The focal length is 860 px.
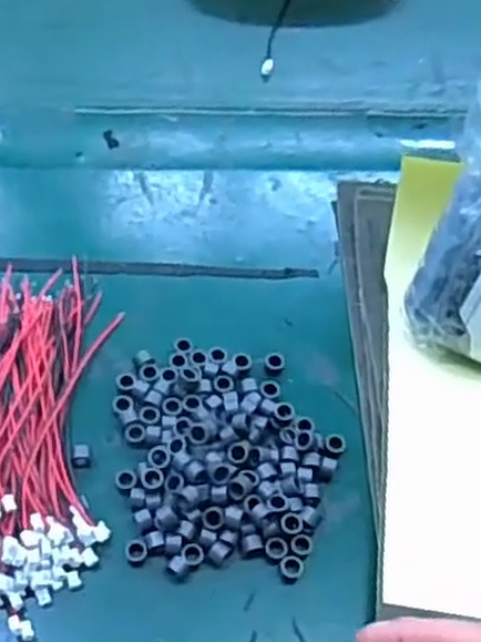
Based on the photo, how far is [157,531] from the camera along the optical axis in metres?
0.39

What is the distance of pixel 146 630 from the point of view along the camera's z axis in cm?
36.7

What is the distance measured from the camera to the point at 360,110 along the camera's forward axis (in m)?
0.57

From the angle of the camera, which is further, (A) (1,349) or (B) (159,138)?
(B) (159,138)

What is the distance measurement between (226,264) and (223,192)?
0.06 metres

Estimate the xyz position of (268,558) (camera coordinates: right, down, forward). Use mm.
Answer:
(13, 109, 389)

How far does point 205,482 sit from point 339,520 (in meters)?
0.07

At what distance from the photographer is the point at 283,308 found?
1.562ft

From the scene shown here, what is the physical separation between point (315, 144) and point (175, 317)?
161 mm

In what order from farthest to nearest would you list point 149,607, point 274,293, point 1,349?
point 274,293, point 1,349, point 149,607

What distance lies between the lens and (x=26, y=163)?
0.51 m

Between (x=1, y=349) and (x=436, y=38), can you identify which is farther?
(x=436, y=38)

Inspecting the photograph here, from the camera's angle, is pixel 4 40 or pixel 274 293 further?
pixel 4 40

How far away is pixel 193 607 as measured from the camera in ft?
1.23

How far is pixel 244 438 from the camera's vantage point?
412mm

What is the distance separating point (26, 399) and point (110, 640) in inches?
4.79

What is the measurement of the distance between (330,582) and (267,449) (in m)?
0.07

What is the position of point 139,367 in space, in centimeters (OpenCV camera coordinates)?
(-5.2, 2.4, 43.7)

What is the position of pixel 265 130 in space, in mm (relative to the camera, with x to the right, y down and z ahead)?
(15, -119, 553)

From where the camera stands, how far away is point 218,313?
47.0 cm

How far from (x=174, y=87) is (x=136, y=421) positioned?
0.814 ft

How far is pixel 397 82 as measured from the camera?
59.7cm

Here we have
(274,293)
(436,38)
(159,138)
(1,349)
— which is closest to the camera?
(1,349)
